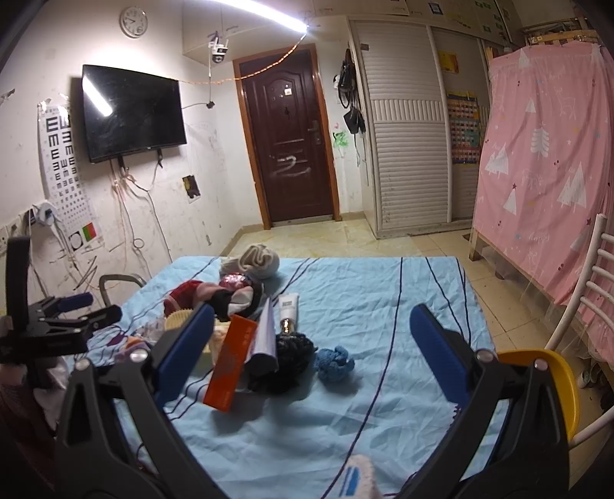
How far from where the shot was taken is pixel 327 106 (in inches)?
86.05

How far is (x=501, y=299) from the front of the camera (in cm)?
109.4

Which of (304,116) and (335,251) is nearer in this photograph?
(335,251)

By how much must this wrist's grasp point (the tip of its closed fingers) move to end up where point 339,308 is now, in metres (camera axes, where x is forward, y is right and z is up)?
(0.164, 0.036, -0.048)

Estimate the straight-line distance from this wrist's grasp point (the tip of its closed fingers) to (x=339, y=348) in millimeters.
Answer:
98

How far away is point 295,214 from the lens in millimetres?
2752

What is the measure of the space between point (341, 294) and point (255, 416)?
0.647ft

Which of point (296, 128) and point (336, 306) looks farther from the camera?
point (296, 128)

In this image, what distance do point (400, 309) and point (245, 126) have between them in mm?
2552

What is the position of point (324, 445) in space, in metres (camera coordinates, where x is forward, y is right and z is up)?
(0.134, 0.010, -0.159)

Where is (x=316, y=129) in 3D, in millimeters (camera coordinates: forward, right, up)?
(2335, 57, 1206)

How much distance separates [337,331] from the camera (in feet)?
0.85

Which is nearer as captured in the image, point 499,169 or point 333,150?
point 499,169

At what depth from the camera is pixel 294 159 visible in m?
2.49

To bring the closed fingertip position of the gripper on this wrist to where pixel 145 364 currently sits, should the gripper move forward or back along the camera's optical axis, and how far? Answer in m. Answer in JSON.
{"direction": "back", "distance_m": 0.072}

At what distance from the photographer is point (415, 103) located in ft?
5.22

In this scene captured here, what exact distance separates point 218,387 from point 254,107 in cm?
268.1

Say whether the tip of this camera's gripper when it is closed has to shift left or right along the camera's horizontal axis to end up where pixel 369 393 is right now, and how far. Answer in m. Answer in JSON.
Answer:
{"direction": "right", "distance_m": 0.051}

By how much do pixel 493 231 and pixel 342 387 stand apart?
156.0cm

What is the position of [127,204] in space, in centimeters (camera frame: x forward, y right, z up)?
(102.7, -104.0, 21.6)

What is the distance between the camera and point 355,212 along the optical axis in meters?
2.69

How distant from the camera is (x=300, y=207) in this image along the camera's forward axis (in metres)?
2.71

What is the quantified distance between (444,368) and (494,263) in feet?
5.69

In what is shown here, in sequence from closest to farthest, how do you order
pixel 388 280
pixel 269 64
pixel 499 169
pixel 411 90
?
pixel 388 280, pixel 499 169, pixel 411 90, pixel 269 64

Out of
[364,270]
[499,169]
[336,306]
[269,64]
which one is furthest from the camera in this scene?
[269,64]

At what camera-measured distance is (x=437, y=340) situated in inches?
3.22

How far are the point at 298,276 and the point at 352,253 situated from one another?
1.63 m
